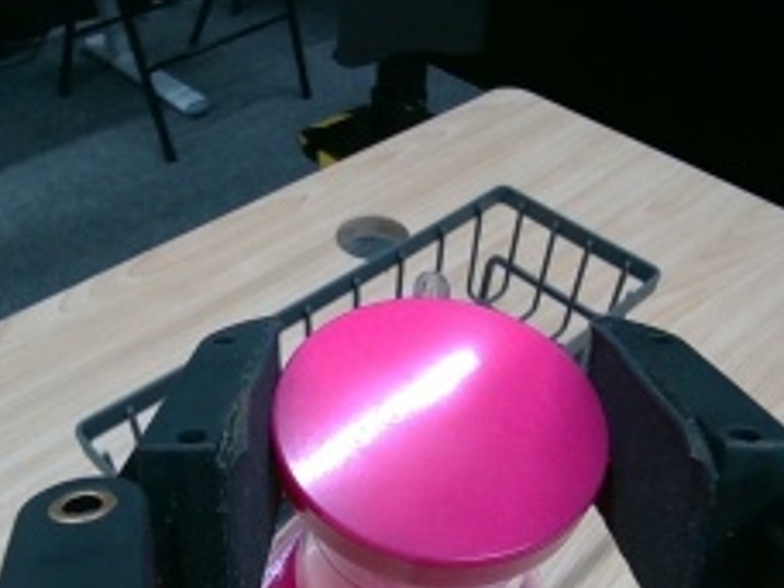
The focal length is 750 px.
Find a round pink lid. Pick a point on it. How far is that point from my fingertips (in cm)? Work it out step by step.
Where the fingertips would meet: at (445, 388), depth ~ 11.2 cm
Round pink lid: at (434, 414), depth ~ 8.8 cm
Ahead = object depth - fingertip depth = 8.8 - 11.2 = -2.4 cm
Right of the fingertips ~ -0.3 cm
Down from the fingertips ~ 0.3 cm
Distance = sqrt(ahead**2 + right**2 + down**2) = sqrt((-2.4)**2 + (-0.3)**2 + 0.3**2) = 2.4 cm
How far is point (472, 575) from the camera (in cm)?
7.8
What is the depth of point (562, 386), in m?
0.09
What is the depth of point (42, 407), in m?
0.39
